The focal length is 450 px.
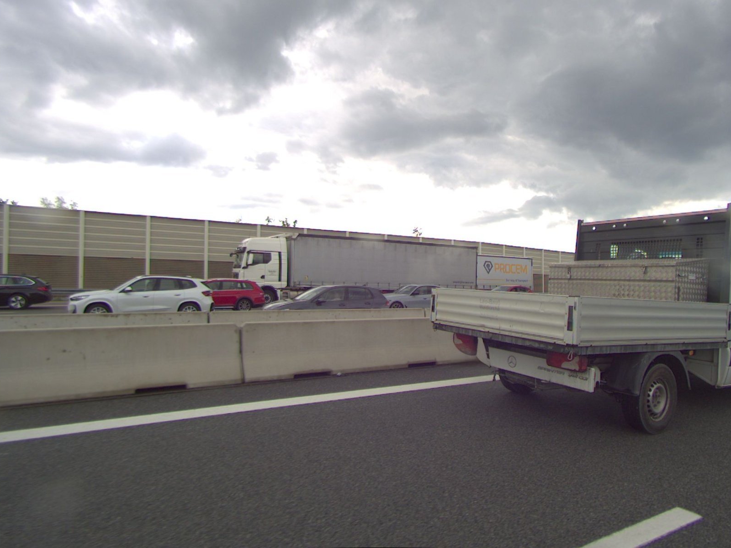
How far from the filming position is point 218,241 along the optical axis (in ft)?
118

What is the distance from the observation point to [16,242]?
98.6 feet

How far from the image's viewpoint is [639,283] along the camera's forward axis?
14.3 feet

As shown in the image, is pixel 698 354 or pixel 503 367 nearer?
pixel 503 367

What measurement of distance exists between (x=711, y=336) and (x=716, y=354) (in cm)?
21

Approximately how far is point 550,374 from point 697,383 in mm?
2484

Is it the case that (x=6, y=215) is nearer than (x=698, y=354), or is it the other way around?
(x=698, y=354)

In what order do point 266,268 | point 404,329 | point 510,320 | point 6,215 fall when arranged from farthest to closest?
point 6,215
point 266,268
point 510,320
point 404,329

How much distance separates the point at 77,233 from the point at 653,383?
35310 millimetres

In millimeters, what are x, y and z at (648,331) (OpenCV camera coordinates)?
(2822, 550, 4369)

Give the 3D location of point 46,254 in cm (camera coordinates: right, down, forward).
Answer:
(-2101, -121, 3062)

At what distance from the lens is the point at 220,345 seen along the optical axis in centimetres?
630

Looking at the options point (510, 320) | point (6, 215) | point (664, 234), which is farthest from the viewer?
point (6, 215)

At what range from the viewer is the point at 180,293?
15871 mm

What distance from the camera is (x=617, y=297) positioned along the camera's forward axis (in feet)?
13.8

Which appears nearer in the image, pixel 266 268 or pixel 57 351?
pixel 57 351

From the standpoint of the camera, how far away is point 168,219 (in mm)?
34240

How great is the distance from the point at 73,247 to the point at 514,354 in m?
35.1

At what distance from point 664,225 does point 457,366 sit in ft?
9.82

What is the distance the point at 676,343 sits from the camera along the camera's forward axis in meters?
4.67

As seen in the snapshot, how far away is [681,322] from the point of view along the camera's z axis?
185 inches

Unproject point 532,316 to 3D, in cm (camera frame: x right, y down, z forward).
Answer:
(135, 33, 358)

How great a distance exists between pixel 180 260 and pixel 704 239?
34.3 meters
